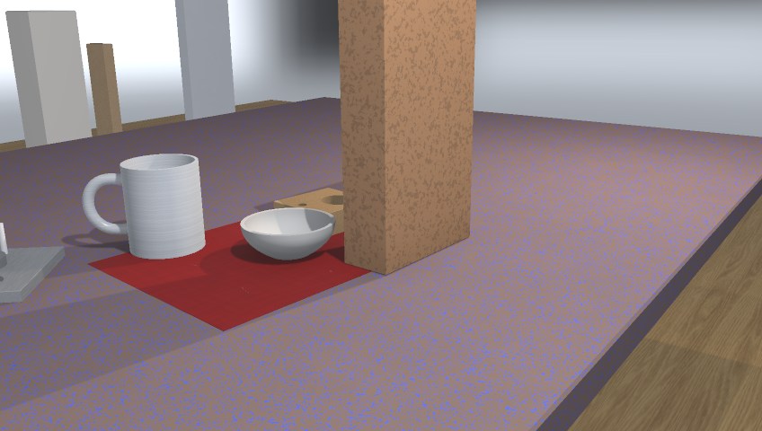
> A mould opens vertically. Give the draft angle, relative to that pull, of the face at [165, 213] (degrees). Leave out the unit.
0
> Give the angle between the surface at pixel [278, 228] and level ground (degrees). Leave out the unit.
51
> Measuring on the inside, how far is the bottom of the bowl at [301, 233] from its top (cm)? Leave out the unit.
2.6
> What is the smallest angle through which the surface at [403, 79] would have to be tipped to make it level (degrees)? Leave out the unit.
90
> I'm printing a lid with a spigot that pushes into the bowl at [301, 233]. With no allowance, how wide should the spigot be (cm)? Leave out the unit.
7.7
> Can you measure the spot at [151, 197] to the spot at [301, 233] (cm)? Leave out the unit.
13.8
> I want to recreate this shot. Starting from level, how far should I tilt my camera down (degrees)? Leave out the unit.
17
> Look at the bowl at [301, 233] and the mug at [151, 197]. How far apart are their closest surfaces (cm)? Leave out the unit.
4.2
